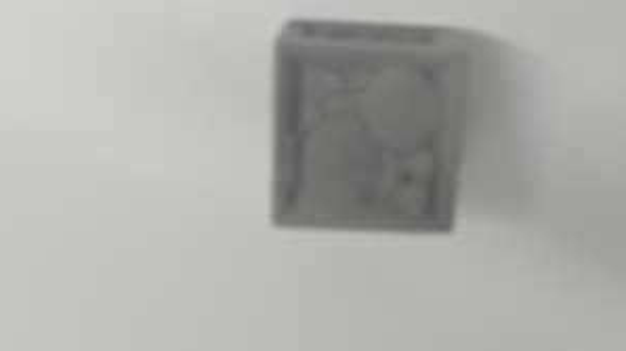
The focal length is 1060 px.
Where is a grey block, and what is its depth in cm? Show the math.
Location: (364, 93)
Edges: (276, 121), (461, 131)
Apparent size = √((461 - 276)² + (131 - 121)²) = 185 px
Physical size ≈ 5.2 cm
Depth = focal length × physical size / apparent size = 1060 × 5.2 / 185 = 29.8 cm
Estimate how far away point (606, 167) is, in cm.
35.3
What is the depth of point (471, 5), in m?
0.340
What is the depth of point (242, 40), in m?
0.344
